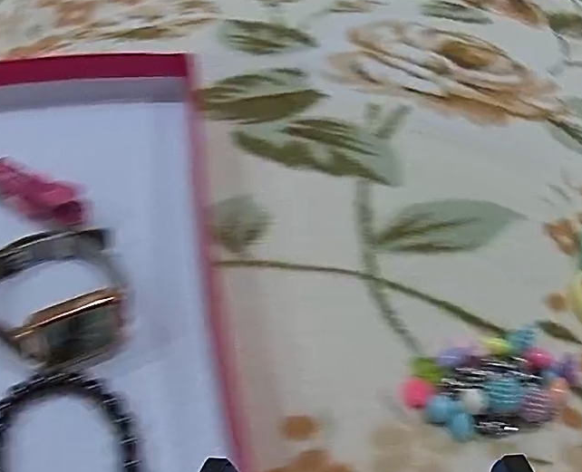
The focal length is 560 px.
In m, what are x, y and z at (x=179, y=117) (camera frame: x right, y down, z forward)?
(-0.059, -0.063, 0.286)

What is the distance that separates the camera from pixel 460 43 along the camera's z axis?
374mm

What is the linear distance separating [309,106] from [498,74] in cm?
14.1

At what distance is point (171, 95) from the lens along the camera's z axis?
0.962ft

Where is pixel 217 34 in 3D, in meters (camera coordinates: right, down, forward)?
(-0.050, -0.132, 0.348)

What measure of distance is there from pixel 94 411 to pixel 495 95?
0.965 ft

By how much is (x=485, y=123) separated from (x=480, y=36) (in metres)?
0.12

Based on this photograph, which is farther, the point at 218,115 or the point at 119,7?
the point at 119,7

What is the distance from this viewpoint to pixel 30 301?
0.664 feet

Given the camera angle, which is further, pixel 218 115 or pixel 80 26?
pixel 80 26

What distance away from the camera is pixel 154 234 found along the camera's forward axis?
23.3cm

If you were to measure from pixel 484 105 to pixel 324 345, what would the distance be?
0.663 ft

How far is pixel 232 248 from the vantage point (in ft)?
0.77

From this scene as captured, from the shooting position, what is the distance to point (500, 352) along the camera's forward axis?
20.5 cm

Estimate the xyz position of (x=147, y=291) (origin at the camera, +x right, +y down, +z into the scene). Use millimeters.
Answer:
(-57, 20, 214)

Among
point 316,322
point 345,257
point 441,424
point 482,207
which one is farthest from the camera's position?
point 482,207

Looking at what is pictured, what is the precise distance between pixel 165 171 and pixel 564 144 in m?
0.23

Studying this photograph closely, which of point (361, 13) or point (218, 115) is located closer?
point (218, 115)

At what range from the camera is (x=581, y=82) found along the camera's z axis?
37.4cm

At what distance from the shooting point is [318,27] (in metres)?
0.36

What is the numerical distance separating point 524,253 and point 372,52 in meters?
0.17

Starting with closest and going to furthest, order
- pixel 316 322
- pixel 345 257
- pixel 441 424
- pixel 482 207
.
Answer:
1. pixel 441 424
2. pixel 316 322
3. pixel 345 257
4. pixel 482 207

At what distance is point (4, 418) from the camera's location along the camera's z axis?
0.17 m
